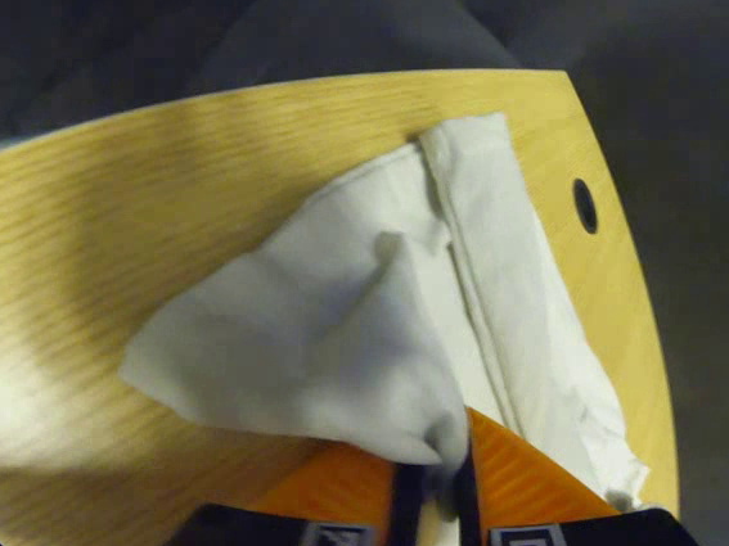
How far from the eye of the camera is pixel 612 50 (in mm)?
343

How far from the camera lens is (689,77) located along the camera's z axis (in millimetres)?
298

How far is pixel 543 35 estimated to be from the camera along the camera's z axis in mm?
390

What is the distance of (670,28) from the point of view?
278mm

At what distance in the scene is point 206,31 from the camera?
43.1cm

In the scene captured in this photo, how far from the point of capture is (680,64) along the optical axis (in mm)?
297

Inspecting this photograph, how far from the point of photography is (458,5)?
15.31 inches

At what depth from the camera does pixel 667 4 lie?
258 mm

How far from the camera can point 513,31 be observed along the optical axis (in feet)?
1.34
